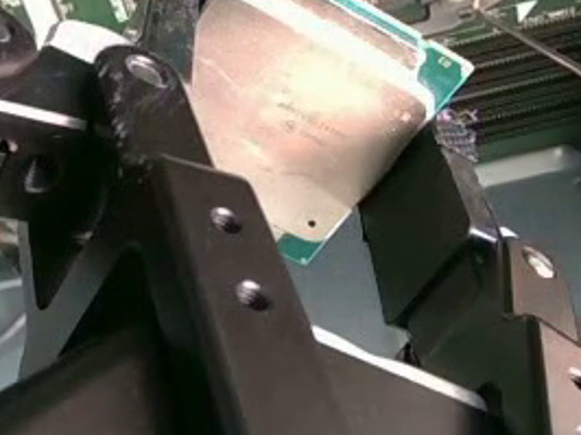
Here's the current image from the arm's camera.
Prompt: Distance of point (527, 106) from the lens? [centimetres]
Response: roughly 29.1 cm

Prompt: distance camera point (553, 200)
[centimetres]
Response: roughly 28.9 cm

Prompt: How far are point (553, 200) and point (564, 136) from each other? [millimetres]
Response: roughly 25 mm

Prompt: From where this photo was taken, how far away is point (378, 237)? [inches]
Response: roughly 5.8 in

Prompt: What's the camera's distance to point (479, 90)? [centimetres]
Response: roughly 28.7 cm

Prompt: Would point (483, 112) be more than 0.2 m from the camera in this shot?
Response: yep

